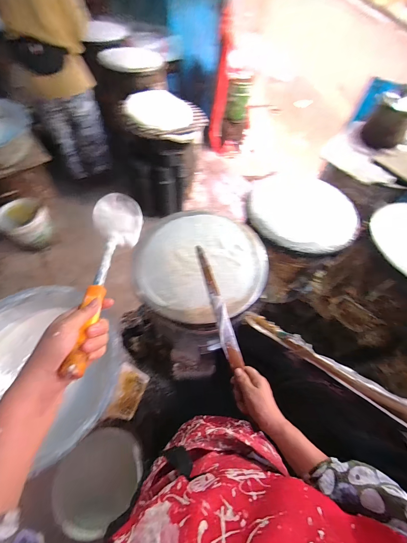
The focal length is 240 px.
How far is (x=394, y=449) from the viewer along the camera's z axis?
0.73m

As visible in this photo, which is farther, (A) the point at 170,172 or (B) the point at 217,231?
(A) the point at 170,172

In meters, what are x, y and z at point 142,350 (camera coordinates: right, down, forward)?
(-0.341, 0.436, 1.349)

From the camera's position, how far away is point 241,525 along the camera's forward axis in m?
0.24

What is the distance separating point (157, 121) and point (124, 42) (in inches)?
31.02

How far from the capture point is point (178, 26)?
1.93m

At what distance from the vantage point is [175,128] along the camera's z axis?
143.9cm

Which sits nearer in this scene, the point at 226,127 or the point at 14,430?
the point at 14,430

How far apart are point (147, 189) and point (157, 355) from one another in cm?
112.7

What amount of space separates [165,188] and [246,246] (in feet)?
3.76

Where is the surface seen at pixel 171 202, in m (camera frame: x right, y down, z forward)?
(-0.230, -0.490, 1.722)

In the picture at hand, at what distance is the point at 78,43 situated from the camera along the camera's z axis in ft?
4.41

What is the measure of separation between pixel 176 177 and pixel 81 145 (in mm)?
718

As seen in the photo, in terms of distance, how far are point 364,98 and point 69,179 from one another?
1.89m

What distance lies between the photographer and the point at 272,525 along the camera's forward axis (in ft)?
0.73

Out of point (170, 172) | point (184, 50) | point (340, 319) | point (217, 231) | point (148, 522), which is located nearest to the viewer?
point (148, 522)

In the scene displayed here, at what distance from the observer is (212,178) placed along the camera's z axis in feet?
7.44

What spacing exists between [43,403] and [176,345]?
0.72 meters

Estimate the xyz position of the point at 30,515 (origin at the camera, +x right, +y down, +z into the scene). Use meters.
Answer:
(-0.499, 0.703, 0.699)

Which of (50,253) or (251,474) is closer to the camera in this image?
(251,474)

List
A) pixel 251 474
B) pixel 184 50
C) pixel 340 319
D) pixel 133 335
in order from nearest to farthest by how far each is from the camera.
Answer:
pixel 251 474 → pixel 340 319 → pixel 133 335 → pixel 184 50

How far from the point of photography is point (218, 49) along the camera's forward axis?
1.84m

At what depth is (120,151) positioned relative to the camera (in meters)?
1.92
